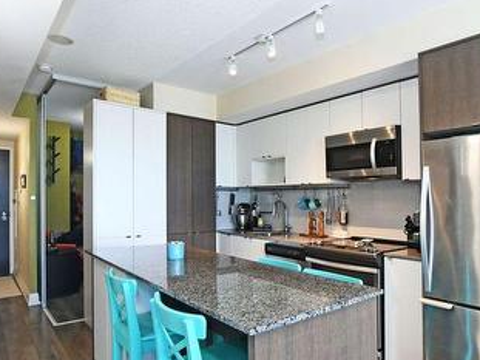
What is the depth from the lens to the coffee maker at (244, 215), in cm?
462.5
